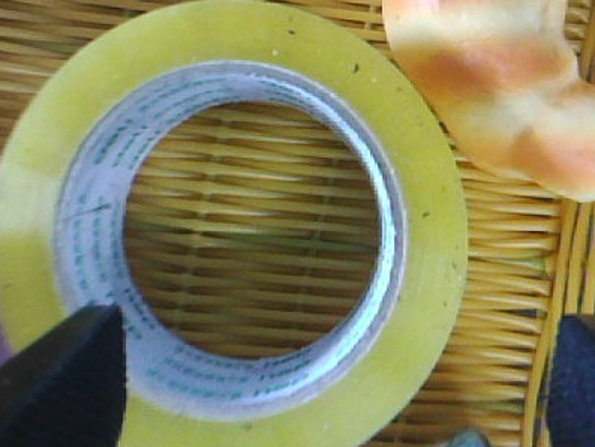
How far are the point at <251, 87> and the point at <352, 89> from each other in millimeters?
Answer: approx 27 mm
How far are the point at <568, 177> and the point at <222, 267> from each other in millimeters?
Answer: approx 99 mm
How far are the point at <11, 425> and the point at <200, 264> from each other in millimeters?
Answer: approx 134 mm
For this image, determine the depth of the point at <568, 177>. Answer in millimeters.
Answer: Somewhere near 183 mm.
Which has the larger distance to the camera, the point at <352, 89> or the point at <222, 267>?
Answer: The point at <222, 267>, I'd say.
